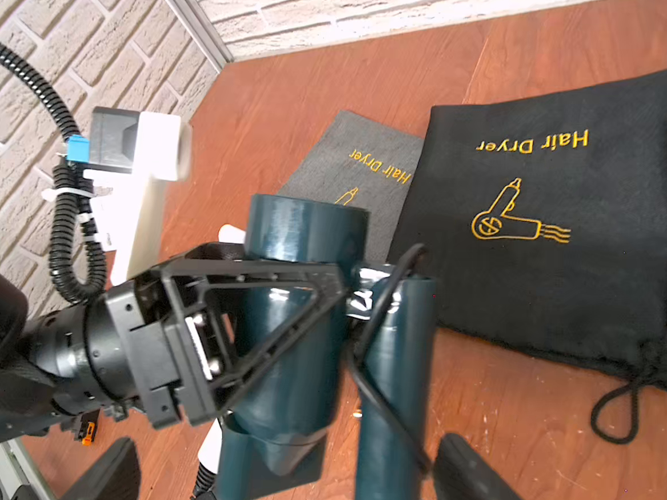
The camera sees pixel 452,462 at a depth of 8.9 cm.
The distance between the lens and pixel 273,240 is 19.2 cm.
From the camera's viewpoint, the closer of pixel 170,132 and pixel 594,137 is pixel 170,132.
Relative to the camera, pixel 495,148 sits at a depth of 40.3 cm.
